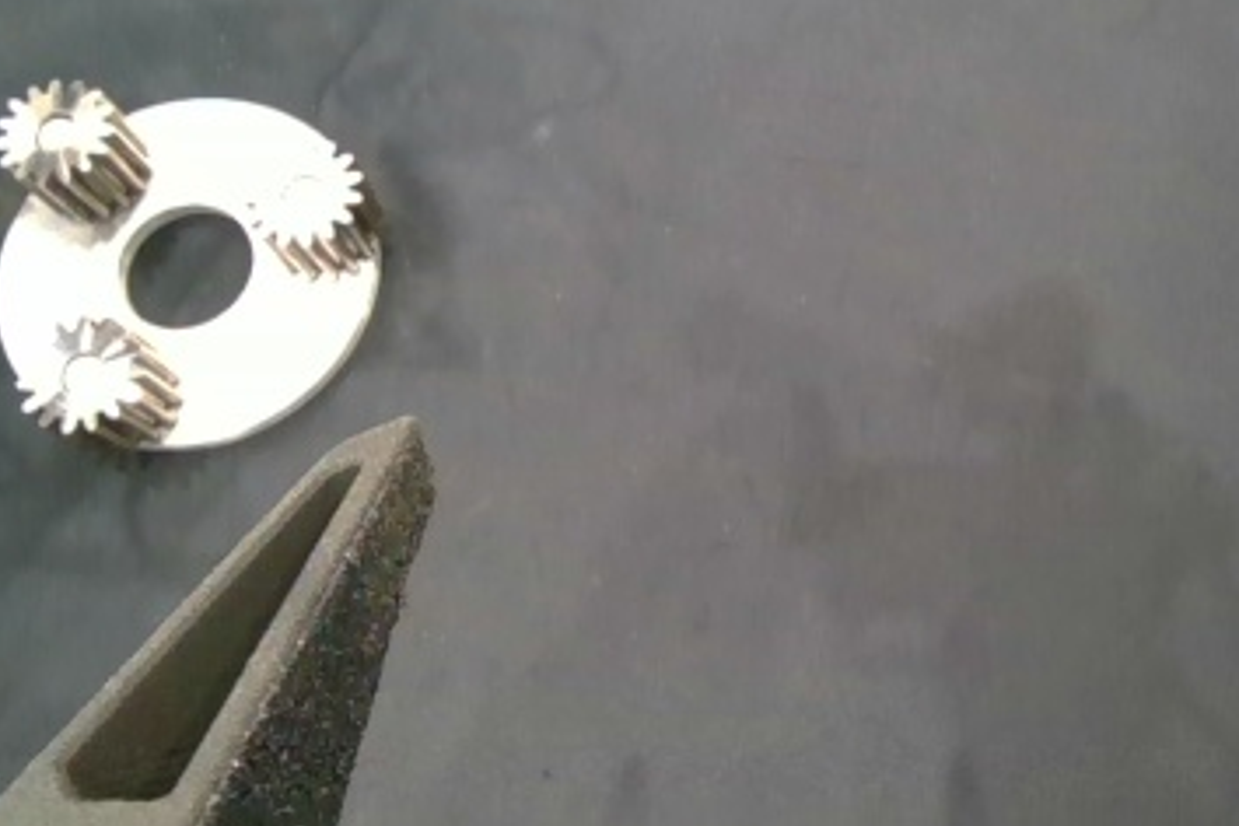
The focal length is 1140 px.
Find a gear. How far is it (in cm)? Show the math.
Location: (75, 155)
Opposite edges: (33, 195), (115, 103)
Span in pixels = √((115 - 33)² + (195 - 103)²) = 123 px
Physical span ≈ 4.4 cm
Depth = focal length · physical span / span in pixels = 1140 · 4.4 / 123 = 40.8 cm
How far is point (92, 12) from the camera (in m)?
0.453
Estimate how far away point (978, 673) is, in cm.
37.8
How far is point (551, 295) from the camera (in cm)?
41.8
